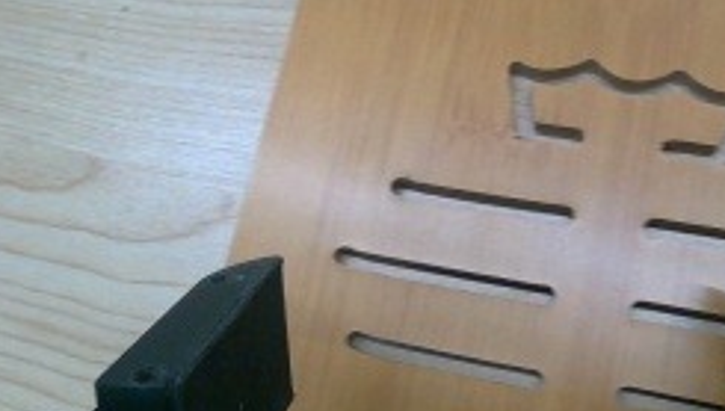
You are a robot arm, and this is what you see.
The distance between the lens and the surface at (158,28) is 6 inches.
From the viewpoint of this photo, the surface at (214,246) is 5 inches away.
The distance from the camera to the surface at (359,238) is 5 inches.
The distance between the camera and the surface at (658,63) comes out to 5 inches.
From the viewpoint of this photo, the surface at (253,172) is 5 inches away.
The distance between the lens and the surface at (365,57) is 5 inches.
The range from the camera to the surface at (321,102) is 5 inches.
